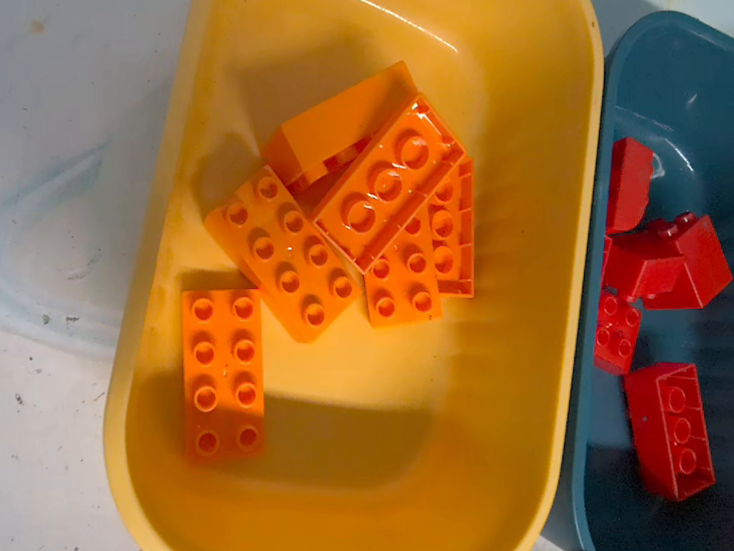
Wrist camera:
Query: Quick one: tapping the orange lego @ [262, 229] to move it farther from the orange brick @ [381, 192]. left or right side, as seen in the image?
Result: Right
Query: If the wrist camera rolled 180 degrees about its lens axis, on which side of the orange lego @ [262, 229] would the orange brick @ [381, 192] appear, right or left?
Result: Left
